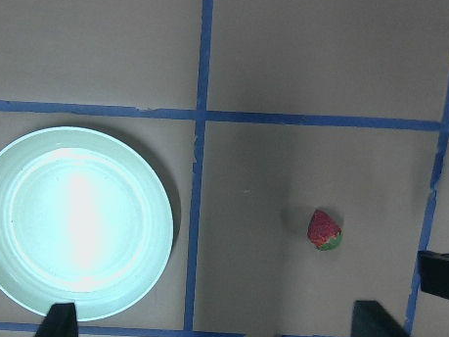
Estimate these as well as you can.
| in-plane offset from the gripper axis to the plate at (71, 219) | 12.9 cm left, 4.2 cm down. |
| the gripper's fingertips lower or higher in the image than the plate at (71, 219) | Lower. |
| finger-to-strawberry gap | 31.3 cm. |
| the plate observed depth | 46.4 cm. |
